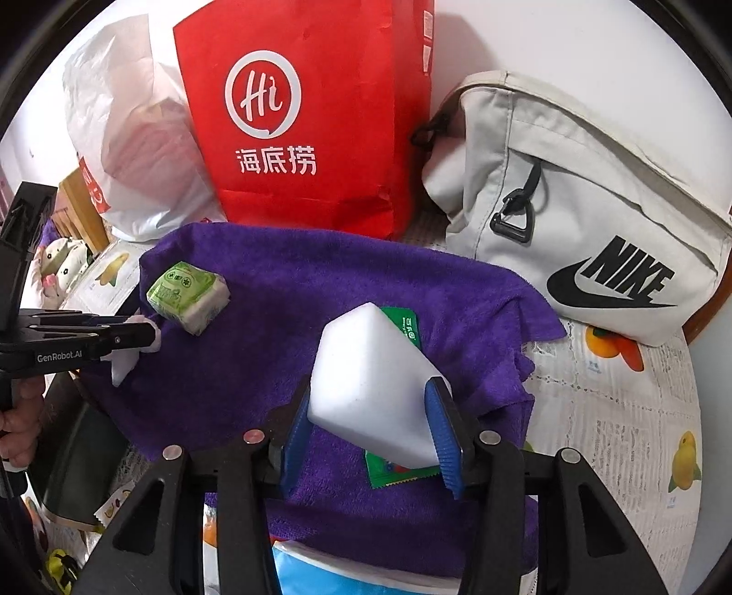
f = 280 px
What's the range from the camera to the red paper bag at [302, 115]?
17.6 cm
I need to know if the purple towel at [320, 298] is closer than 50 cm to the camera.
Yes
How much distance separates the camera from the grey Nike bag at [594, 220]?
14.4 cm
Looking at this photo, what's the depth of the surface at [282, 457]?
6.5 cm
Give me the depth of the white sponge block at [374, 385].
9.3 cm
